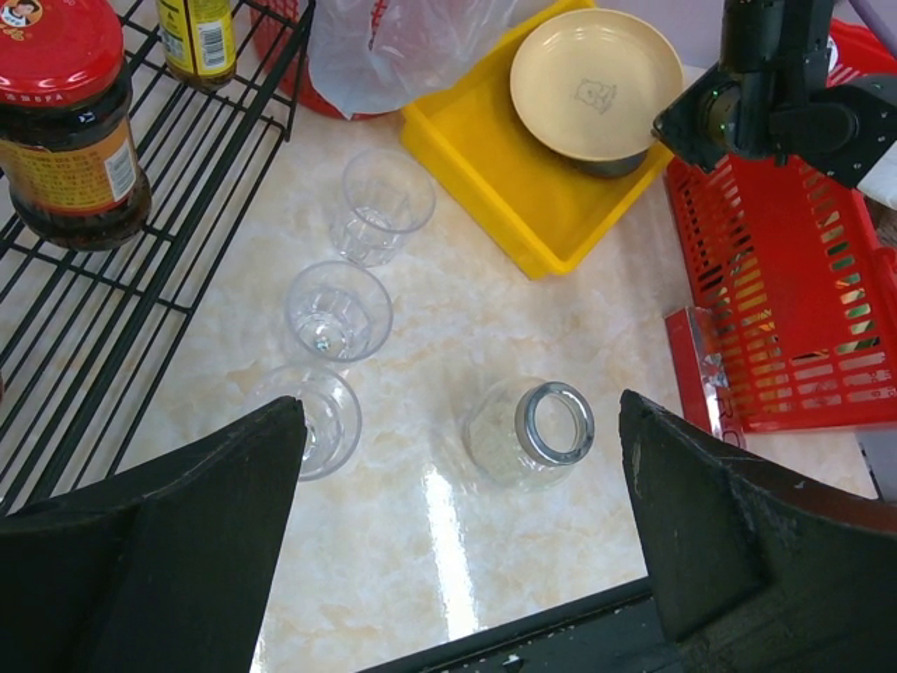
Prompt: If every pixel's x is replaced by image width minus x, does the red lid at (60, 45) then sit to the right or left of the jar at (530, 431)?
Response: right

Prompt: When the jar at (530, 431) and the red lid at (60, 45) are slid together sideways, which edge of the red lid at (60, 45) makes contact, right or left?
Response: right

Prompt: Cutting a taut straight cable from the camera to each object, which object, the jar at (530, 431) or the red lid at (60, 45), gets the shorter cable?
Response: the red lid

